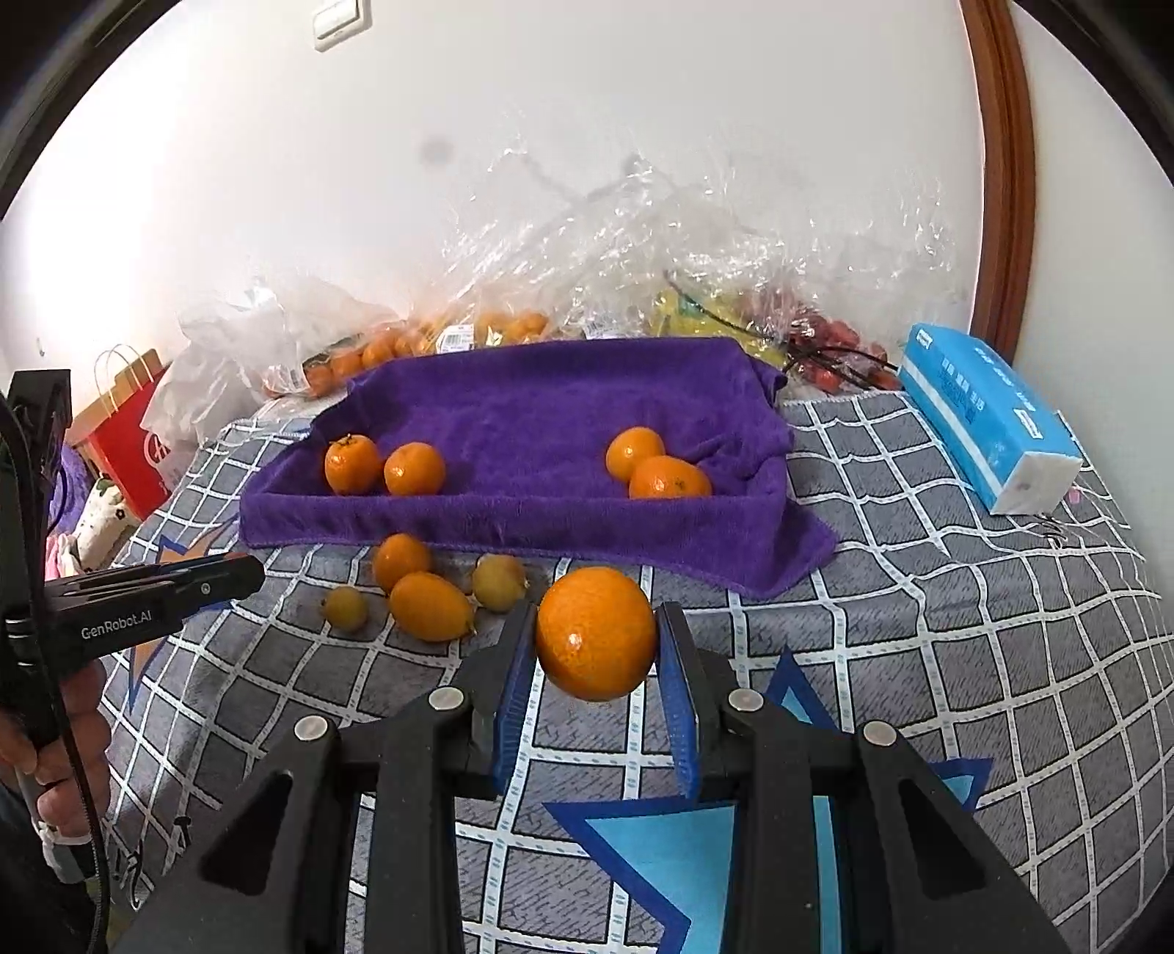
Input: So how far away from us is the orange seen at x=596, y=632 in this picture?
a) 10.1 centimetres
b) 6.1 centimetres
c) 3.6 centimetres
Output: a
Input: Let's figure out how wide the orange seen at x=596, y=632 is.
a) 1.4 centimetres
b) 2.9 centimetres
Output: b
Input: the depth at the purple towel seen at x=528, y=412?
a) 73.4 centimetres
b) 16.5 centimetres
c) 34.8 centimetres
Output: c
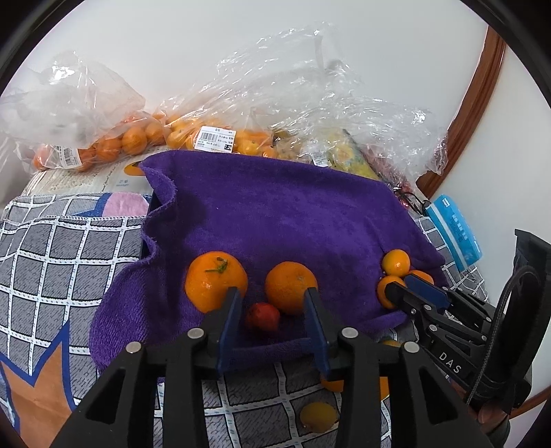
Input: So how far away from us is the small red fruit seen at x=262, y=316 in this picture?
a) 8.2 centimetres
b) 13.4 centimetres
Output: b
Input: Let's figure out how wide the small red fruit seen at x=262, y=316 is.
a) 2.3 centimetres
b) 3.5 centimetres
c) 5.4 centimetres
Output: a
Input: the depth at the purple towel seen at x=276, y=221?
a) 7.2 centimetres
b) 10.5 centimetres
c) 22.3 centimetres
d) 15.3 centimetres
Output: c
